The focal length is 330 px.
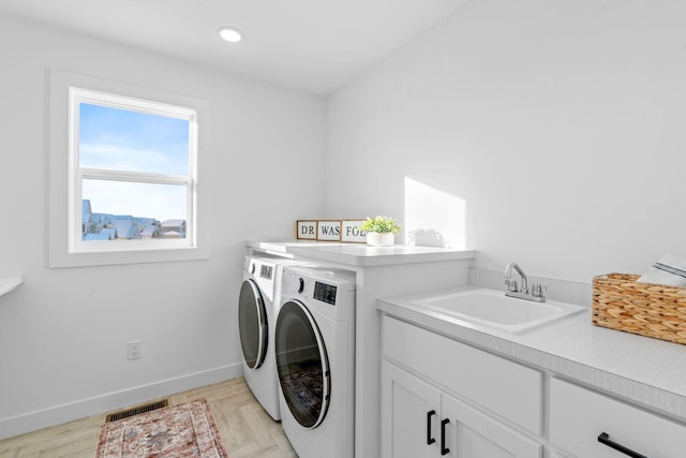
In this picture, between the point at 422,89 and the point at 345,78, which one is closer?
the point at 422,89

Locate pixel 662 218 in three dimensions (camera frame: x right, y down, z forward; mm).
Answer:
(1132, -38, 1151)

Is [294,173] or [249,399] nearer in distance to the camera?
[249,399]

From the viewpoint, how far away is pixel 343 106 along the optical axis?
2.83m

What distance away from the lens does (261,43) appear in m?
2.17

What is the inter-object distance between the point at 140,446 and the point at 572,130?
2617mm

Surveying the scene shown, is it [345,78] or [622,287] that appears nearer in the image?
[622,287]

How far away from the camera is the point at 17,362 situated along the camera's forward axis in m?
1.90

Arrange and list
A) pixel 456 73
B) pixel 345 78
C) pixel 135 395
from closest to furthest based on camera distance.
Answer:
pixel 456 73 → pixel 135 395 → pixel 345 78

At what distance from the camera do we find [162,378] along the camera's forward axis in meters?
2.30

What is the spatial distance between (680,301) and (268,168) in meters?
2.52

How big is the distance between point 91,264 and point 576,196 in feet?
8.87

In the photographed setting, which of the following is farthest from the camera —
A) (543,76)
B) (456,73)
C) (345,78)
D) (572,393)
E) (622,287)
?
(345,78)

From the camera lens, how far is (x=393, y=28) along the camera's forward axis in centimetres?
202

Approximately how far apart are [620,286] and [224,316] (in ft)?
7.89

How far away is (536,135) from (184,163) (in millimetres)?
2312

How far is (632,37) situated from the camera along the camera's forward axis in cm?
121

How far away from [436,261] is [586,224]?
626mm

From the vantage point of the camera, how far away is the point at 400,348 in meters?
1.29

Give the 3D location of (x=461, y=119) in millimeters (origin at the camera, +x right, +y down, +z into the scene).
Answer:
(665, -614, 1826)

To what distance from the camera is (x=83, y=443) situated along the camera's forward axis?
5.89ft

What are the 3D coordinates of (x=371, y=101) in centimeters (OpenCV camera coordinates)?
(22, -98, 251)

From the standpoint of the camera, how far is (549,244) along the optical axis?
4.77ft
